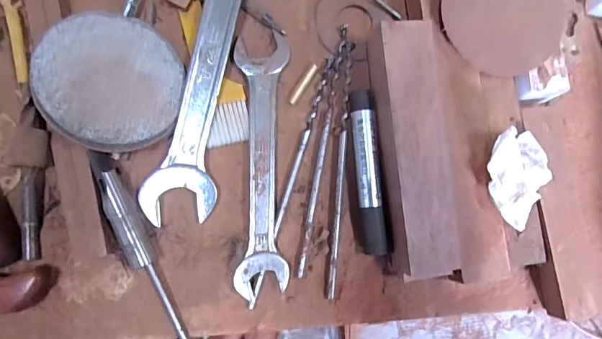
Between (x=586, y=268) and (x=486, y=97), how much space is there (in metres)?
0.152

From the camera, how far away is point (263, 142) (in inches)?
12.06

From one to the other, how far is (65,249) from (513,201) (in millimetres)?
321

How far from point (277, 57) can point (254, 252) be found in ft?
0.487

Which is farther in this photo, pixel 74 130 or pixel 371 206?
pixel 371 206

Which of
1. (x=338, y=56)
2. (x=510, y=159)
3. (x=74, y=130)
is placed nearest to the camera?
(x=74, y=130)

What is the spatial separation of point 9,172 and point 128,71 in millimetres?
110

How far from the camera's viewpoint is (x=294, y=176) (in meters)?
0.313

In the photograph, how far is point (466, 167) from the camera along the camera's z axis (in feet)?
1.008

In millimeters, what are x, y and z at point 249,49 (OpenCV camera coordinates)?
(-40, -94, 322)

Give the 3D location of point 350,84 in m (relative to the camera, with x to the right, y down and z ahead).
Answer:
(0.039, -0.067, 0.324)

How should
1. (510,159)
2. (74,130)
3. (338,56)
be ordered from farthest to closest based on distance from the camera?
(338,56)
(510,159)
(74,130)

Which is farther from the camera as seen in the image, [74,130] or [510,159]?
[510,159]

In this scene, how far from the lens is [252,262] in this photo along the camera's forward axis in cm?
29.1

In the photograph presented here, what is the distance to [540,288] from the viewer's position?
0.324 metres

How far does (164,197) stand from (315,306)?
0.449 ft

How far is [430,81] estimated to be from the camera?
301mm

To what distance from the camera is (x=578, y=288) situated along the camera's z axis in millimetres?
308

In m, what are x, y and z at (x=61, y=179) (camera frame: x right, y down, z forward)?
(-0.166, 0.007, 0.285)

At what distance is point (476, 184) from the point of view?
0.307 meters

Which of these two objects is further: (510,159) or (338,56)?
(338,56)

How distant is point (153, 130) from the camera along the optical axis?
28.8 cm

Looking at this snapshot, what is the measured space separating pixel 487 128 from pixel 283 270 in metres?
0.188
